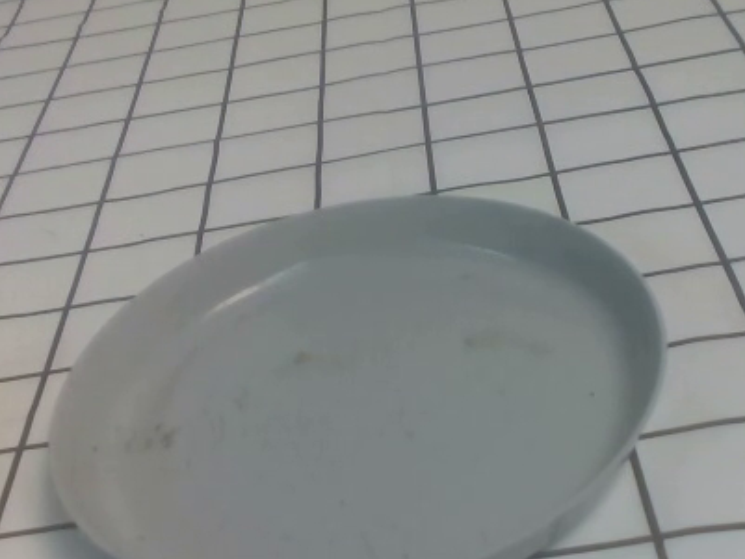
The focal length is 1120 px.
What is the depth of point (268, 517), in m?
0.328
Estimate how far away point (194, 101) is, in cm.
56.2
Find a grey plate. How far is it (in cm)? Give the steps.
Location: (363, 398)
Edges: (53, 487), (664, 334)
Span in pixels = √((664 - 53)² + (487 - 334)²) = 630 px
Physical span ≈ 18.7 cm
Depth = focal length × physical span / span in pixels = 1120 × 18.7 / 630 = 33.2 cm
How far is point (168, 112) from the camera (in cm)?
55.5
